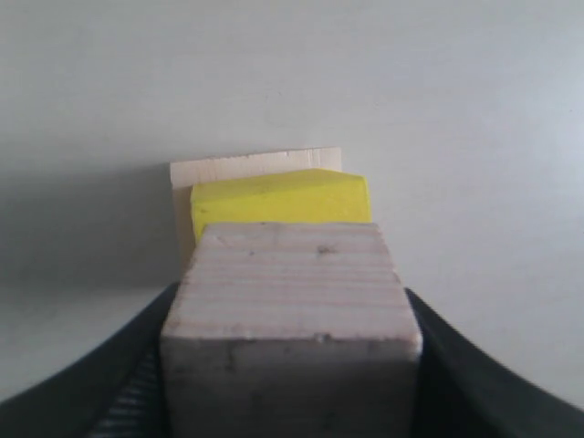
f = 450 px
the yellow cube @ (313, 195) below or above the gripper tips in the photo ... above
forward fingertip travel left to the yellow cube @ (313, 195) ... 4.0 centimetres
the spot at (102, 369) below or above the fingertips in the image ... below
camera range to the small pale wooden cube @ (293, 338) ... 7.8 centimetres
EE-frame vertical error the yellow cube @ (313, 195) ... up: 2.0 centimetres
